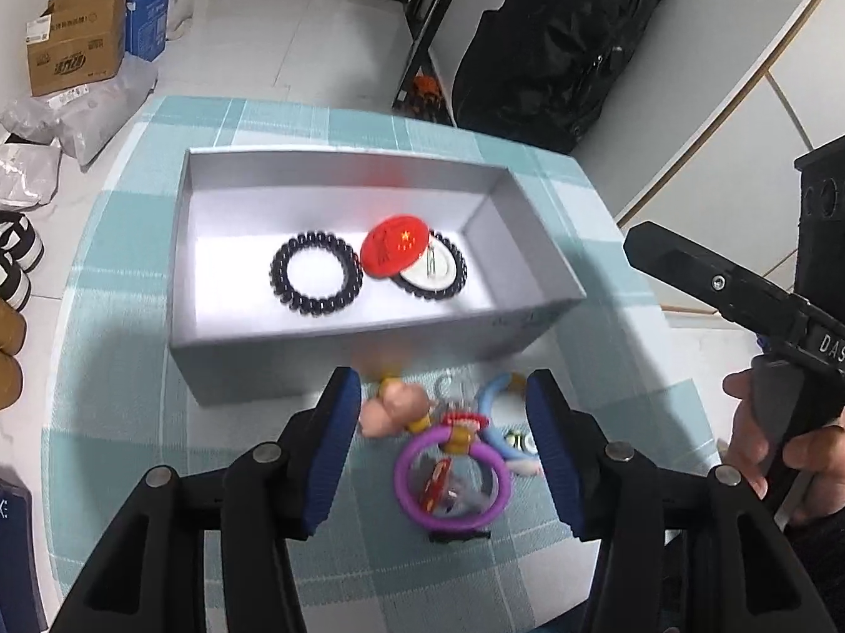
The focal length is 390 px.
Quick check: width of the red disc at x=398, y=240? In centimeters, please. Just about 4 cm.
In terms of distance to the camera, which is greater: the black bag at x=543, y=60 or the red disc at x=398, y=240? I'd go with the black bag.
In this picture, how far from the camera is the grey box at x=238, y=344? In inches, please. The depth is 4 in.
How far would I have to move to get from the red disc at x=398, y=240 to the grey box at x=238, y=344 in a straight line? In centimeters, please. Looks like 12 cm.
